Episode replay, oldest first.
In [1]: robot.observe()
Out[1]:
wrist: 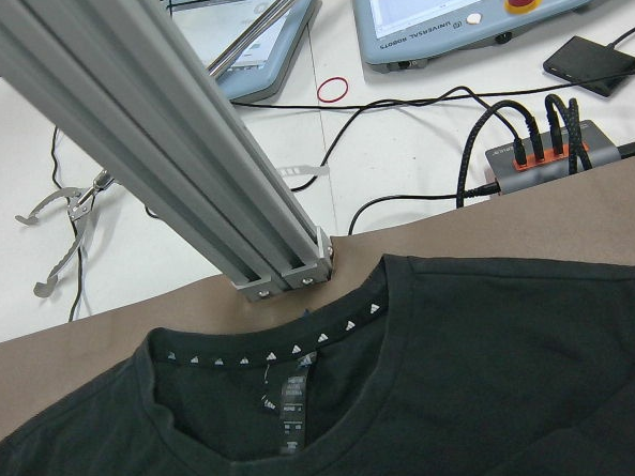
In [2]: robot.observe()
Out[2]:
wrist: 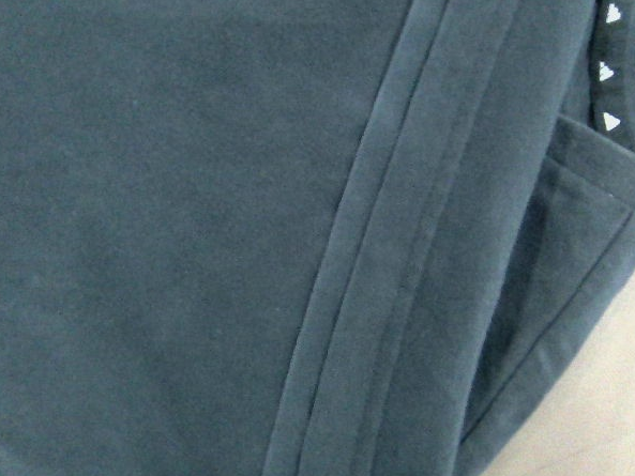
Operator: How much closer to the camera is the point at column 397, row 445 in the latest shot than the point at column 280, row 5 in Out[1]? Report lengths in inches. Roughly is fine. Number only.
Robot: 19
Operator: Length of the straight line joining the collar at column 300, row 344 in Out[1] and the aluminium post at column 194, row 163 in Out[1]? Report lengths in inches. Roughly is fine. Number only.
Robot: 6
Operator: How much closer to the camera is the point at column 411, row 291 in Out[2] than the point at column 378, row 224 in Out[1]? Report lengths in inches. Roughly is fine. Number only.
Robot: 13
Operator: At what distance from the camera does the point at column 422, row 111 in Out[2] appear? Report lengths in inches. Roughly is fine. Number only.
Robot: 6
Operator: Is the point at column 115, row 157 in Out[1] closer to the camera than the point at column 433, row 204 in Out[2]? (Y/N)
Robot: N
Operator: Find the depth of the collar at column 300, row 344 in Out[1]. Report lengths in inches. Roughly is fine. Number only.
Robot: 13
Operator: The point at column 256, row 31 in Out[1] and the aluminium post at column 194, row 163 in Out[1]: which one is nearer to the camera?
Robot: aluminium post at column 194, row 163 in Out[1]
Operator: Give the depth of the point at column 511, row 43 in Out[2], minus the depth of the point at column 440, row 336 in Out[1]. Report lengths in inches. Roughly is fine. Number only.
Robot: -5
